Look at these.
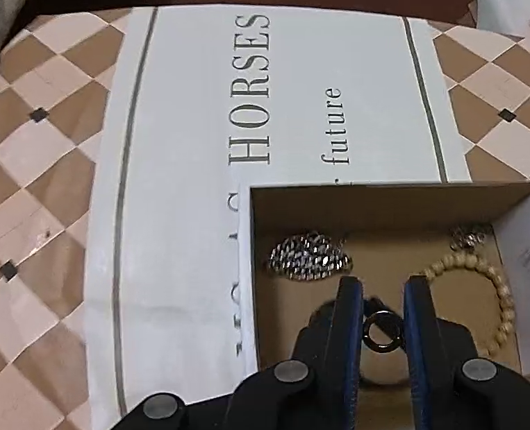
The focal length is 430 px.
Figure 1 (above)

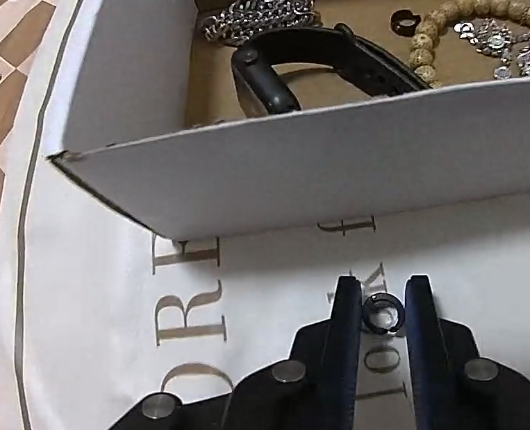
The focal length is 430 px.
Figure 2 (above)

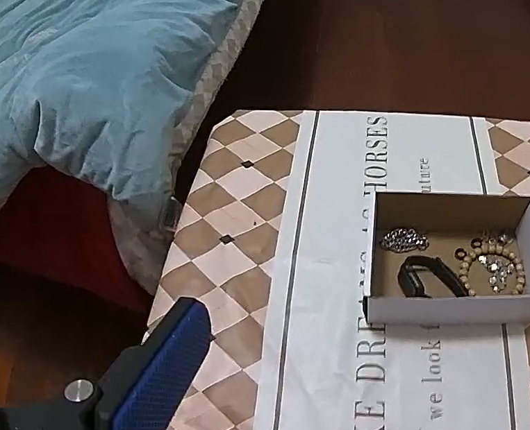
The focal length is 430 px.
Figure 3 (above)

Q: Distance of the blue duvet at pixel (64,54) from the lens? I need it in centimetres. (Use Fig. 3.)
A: 52.5
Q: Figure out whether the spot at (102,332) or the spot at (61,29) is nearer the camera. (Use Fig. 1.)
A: spot at (102,332)
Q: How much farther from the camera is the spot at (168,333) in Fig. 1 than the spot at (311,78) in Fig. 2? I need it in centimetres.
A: 8.3
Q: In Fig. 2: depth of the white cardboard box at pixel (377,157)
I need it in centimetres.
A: 9.9
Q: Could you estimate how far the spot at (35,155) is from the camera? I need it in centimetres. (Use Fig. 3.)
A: 52.6
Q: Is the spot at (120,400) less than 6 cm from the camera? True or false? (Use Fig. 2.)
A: false
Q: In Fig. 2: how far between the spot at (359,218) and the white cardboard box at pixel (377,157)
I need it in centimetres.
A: 4.5
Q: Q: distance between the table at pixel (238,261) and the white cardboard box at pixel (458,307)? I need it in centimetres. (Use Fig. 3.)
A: 24.6
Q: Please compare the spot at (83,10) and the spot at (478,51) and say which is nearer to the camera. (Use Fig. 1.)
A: spot at (478,51)
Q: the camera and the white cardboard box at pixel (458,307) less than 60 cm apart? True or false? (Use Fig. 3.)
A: true
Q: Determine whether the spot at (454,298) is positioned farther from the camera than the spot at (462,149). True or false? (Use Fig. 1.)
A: false
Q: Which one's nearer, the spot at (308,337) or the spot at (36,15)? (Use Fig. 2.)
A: spot at (308,337)
